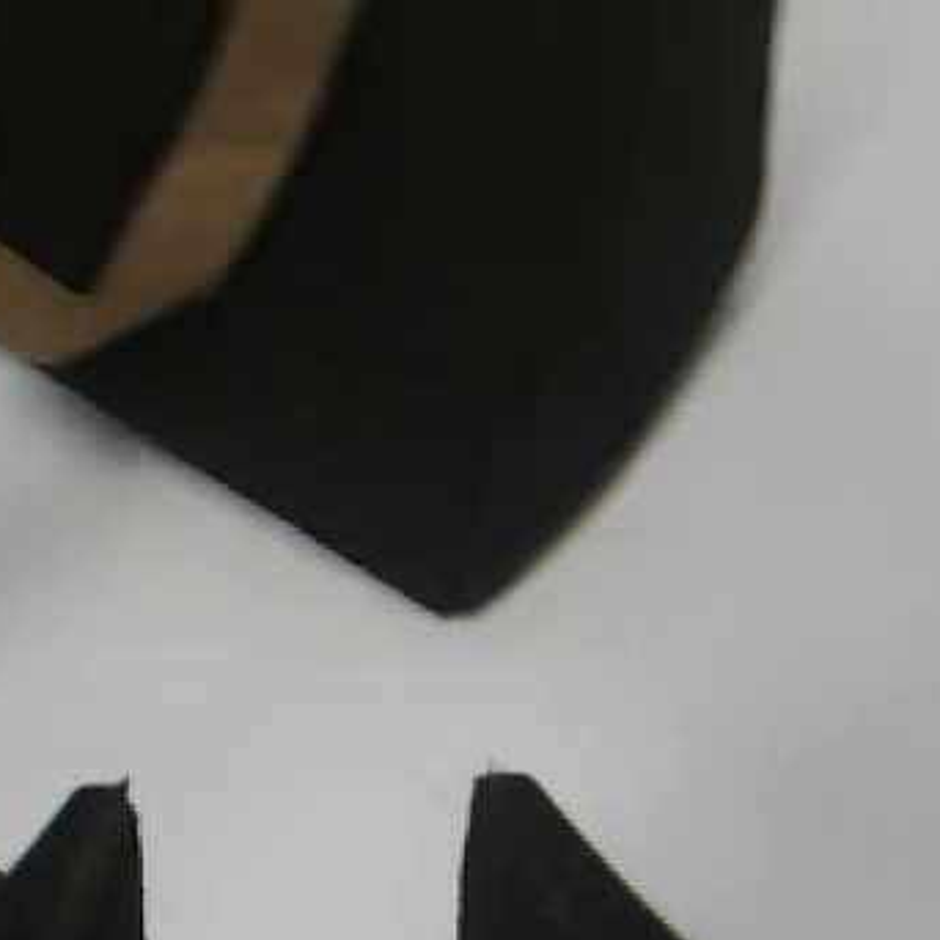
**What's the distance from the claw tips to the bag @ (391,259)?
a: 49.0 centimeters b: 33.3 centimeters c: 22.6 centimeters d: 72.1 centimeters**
c: 22.6 centimeters

